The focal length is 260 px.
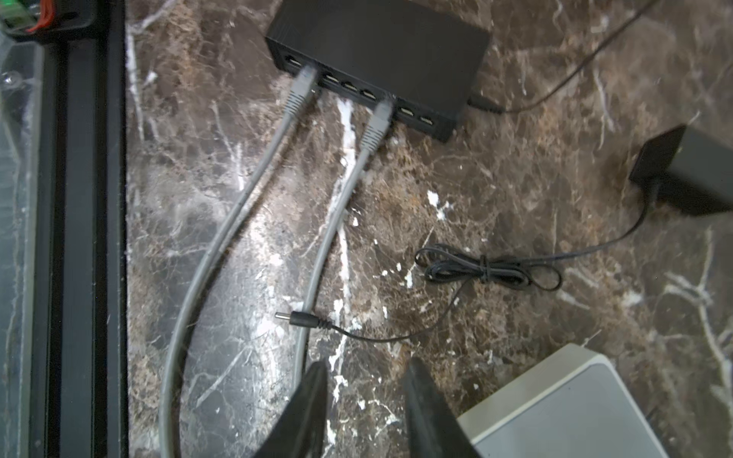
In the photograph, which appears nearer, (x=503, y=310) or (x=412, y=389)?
(x=412, y=389)

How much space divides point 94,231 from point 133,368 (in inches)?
3.64

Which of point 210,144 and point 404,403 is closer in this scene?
point 404,403

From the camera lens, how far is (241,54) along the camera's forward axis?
0.198 metres

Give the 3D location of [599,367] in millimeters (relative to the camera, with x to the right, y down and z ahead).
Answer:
(134, 76, 148)

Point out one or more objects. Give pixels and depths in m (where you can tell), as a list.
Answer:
- small black barrel plug (297,319): 0.165 m
- black adapter (686,174)
- black switch (377,59): 0.168 m

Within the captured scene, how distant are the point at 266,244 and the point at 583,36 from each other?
0.927ft

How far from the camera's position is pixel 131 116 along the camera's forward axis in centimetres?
19.1

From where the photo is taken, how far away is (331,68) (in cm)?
16.8

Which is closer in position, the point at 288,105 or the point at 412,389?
the point at 412,389

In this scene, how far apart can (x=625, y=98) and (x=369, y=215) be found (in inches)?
8.28

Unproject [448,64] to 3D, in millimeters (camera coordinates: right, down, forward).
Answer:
(53, -99, 167)

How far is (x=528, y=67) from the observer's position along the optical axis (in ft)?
0.644

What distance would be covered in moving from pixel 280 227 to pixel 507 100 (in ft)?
0.620

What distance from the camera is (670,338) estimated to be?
0.562 ft

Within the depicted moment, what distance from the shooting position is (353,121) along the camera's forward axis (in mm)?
190

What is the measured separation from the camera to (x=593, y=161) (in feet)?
0.613

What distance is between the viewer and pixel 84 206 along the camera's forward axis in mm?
181
